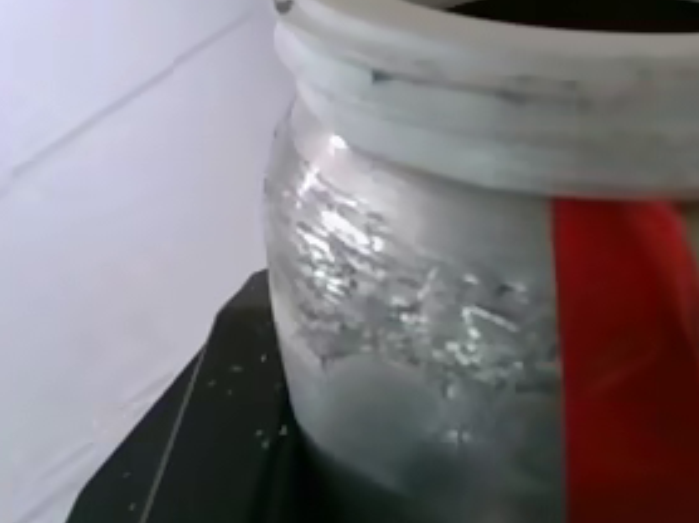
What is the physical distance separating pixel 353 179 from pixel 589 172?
14mm

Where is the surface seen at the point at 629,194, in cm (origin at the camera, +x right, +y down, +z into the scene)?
(1.5, -0.4, 5.2)

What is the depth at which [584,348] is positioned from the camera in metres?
0.054

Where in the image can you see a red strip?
[644,453]

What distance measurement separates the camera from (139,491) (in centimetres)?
6.6

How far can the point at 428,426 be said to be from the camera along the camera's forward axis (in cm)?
5.9

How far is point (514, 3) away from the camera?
7.1 cm

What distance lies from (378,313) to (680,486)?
0.066 ft

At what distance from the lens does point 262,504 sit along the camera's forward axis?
6.3 centimetres

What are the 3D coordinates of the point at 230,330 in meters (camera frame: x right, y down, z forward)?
(-0.009, 0.005, 0.078)

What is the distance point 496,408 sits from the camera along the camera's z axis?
5.7 centimetres

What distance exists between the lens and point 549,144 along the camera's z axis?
0.052m

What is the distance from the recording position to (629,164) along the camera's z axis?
0.052 m
